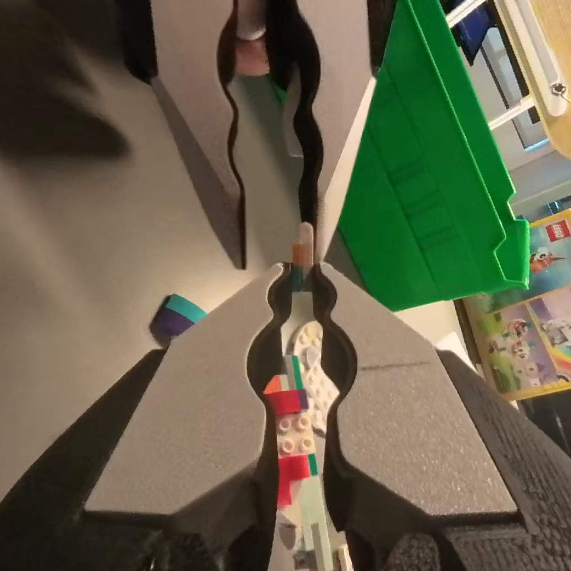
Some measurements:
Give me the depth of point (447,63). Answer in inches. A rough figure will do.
17 inches
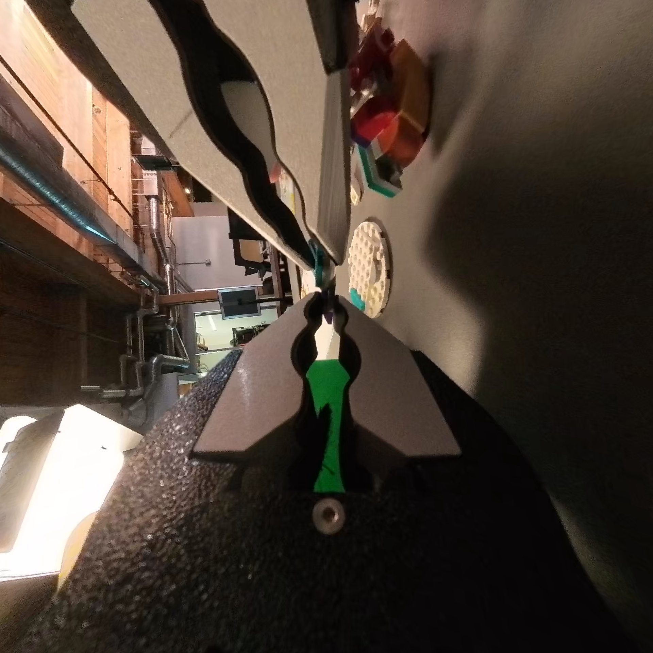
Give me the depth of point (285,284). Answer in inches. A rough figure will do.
103 inches
